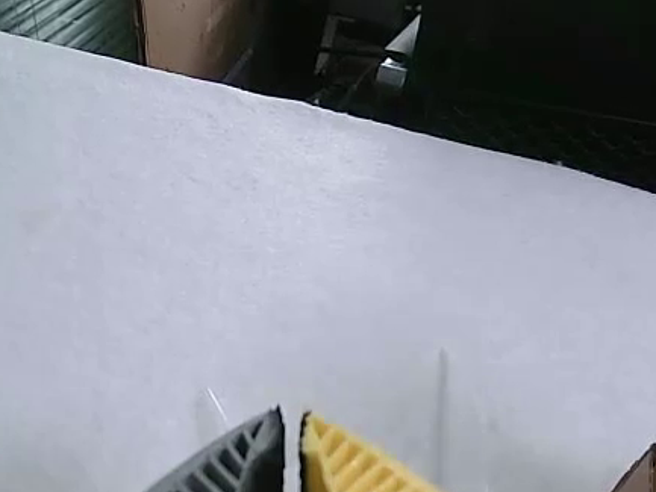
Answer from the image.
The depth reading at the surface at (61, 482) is twenty-five centimetres.
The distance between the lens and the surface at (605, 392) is thirty-one centimetres.
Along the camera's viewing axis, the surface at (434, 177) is forty-two centimetres out.
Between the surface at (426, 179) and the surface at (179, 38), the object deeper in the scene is the surface at (179, 38).
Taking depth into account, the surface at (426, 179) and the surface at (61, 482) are twenty-six centimetres apart.
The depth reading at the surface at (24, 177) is thirty-seven centimetres.
